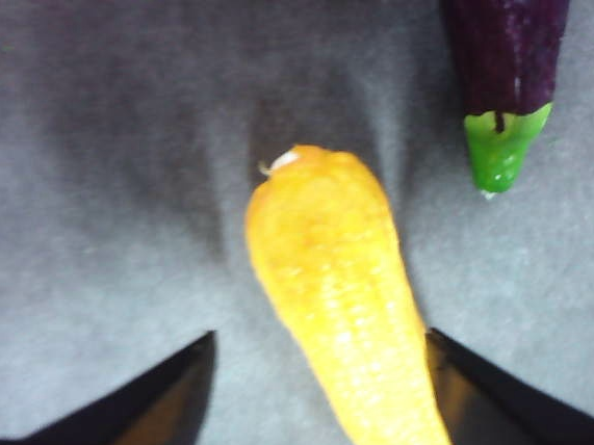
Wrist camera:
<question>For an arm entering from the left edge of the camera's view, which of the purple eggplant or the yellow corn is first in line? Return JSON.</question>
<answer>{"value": "the yellow corn"}</answer>
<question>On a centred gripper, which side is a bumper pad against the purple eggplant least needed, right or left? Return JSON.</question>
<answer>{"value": "left"}</answer>
